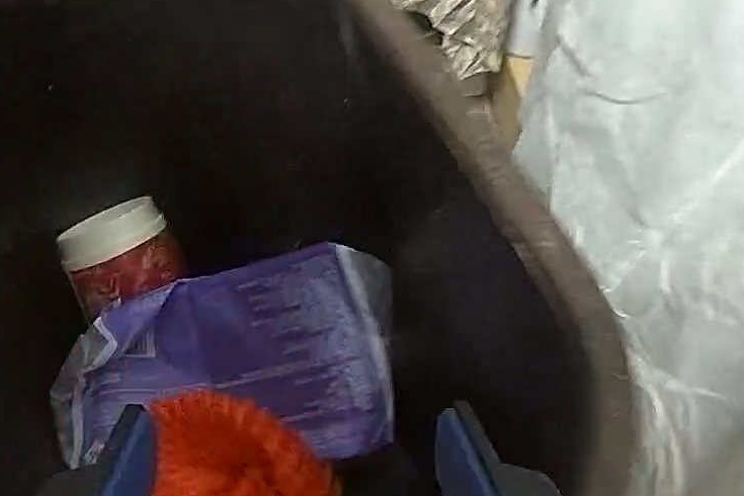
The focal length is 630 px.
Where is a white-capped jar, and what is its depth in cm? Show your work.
Location: (119, 253)
Endpoints: (69, 278), (167, 231)
Span in pixels = √((167 − 69)² + (278 − 231)²) = 109 px
True span ≈ 6.2 cm
Depth = focal length × true span ÷ span in pixels = 630 × 6.2 ÷ 109 = 35.8 cm
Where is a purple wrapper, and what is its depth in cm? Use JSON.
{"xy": [256, 344], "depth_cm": 29.1}
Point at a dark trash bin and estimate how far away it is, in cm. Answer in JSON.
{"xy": [550, 253], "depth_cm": 14.8}
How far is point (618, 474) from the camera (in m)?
0.118
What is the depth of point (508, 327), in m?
0.171
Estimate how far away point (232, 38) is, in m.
0.295
